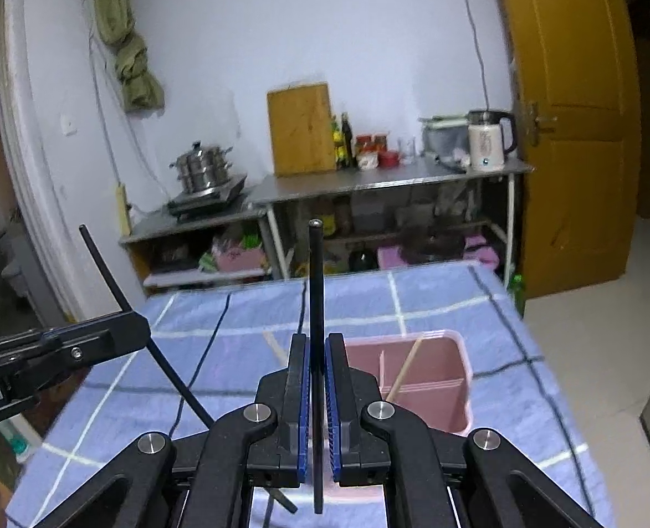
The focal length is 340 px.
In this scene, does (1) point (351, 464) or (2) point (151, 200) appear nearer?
(1) point (351, 464)

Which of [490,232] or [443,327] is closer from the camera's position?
[443,327]

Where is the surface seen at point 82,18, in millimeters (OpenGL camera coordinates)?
(-1134, 1169, -977)

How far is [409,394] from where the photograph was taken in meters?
0.27

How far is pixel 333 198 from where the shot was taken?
5.339ft

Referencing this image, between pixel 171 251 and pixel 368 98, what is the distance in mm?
1214

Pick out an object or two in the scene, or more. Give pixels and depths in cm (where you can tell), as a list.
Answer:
- thin black chopstick (316, 309)
- pink plastic utensil holder (432, 386): 26.9 cm

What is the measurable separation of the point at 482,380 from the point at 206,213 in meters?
1.26

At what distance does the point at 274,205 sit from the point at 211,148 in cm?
40.5

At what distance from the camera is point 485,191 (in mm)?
1580

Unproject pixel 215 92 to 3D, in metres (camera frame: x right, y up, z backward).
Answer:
(-0.554, 0.879, -1.530)

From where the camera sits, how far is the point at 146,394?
18.15 inches

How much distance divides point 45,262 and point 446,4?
2.22 m

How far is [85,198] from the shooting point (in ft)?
3.81

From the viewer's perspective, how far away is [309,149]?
1.58m

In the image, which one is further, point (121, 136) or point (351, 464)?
point (121, 136)

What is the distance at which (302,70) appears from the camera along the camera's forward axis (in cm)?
147.1

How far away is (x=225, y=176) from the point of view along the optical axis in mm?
1470
